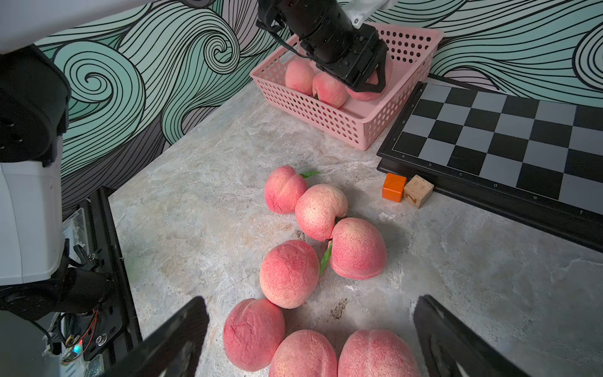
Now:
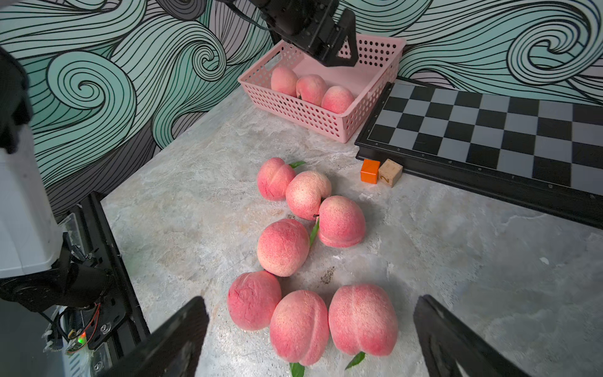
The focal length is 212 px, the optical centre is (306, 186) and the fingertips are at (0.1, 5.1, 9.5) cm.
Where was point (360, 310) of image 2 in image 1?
[378, 375]
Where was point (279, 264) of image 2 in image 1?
[283, 297]
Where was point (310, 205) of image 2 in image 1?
[322, 227]
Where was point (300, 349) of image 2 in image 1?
out of view
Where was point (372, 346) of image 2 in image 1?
out of view
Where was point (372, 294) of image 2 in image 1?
[394, 354]
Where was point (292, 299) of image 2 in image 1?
[296, 344]
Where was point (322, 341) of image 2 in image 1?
out of view
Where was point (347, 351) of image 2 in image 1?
out of view
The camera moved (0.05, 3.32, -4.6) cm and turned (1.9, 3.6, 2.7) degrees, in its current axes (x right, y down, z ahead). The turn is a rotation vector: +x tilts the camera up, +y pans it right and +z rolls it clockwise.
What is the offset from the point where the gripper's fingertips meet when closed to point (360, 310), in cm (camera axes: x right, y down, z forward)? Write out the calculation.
Same point in image 1: (378, 375)
Lens distortion: small
With the camera's turn undone = (378, 375) rotated by (-1.9, -3.6, -2.7) degrees = (374, 380)
Disparity in y = 380 - 310 = 70 px
Pixels from centre = 380 - 186 = 194 px
Depth = (focal length * move down - pixels from centre * move ahead) / disparity = (212 * 3.32 - 194 * (-4.6)) / 70 = (703.84 - (-892.4)) / 70 = 1596.24 / 70 = 22.8 cm
Right of the camera: about 5.8 cm
Down from the camera: about 12.3 cm
From the fingertips = (right, down, depth) - fingertips = (5.8, 12.3, 22.8) - (0.1, 5.1, 9.5) = (5.7, 7.2, 13.3) cm
Is that point where the fingertips would close? no
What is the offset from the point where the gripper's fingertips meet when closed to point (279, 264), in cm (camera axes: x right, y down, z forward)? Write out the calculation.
Same point in image 1: (283, 297)
Lens distortion: small
With the camera's turn undone = (283, 297) rotated by (-1.9, -3.6, -2.7) degrees = (274, 308)
Disparity in y = 308 - 264 = 44 px
Pixels from centre = 308 - 186 = 122 px
Depth = (focal length * move down - pixels from centre * move ahead) / disparity = (212 * 3.32 - 122 * (-4.6)) / 44 = (703.84 - (-561.2)) / 44 = 1265.04 / 44 = 28.8 cm
Right of the camera: about -3.7 cm
Down from the camera: about 9.9 cm
From the fingertips = (right, down, depth) - fingertips = (-3.7, 9.9, 28.8) - (0.1, 5.1, 9.5) = (-3.8, 4.8, 19.3) cm
Is that point where the fingertips would close? no
